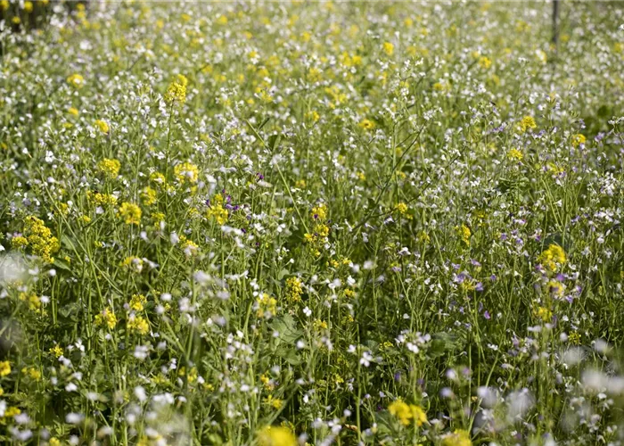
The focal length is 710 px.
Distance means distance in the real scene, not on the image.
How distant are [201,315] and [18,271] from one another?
31.3 inches

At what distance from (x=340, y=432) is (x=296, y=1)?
809cm

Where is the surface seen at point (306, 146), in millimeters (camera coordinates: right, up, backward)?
(-35, 464, -4348)

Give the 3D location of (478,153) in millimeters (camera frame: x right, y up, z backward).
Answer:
(948, 394, -4074)

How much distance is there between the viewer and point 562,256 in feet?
8.29

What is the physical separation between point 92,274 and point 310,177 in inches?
62.4

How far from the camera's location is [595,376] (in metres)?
2.37

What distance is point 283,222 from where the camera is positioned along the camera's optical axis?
352 centimetres

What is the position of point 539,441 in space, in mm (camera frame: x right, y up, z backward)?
(758, -728, -2379)

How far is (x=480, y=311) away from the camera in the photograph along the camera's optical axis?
10.5ft

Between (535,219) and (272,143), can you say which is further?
(272,143)

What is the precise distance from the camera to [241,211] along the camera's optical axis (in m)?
3.15

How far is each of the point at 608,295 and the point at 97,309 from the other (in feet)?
7.19

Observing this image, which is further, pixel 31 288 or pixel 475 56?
pixel 475 56

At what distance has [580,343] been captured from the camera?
2.90m

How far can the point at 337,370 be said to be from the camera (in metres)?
2.84

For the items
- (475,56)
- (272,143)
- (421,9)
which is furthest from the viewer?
(421,9)

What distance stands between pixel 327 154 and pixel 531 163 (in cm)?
115

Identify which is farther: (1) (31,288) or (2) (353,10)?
(2) (353,10)

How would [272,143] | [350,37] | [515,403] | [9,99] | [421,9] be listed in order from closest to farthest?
[515,403]
[272,143]
[9,99]
[350,37]
[421,9]

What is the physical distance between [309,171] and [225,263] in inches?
56.8

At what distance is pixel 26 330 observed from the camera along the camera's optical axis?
2.60 m

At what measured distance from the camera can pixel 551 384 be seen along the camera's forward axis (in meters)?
2.58
